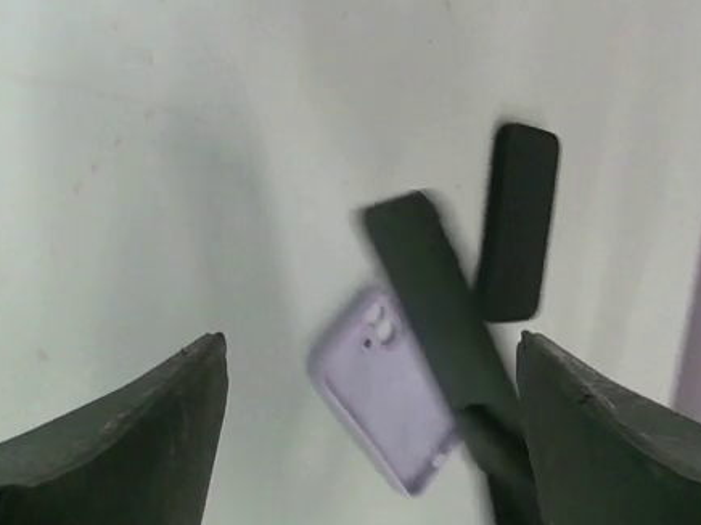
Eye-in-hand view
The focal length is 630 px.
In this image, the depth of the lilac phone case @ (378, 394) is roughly 41.1 centimeters.
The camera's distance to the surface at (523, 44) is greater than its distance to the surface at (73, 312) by 18.9 centimeters.
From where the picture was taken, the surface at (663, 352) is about 75.3 centimeters away.
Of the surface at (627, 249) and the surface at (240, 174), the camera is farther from the surface at (627, 249).
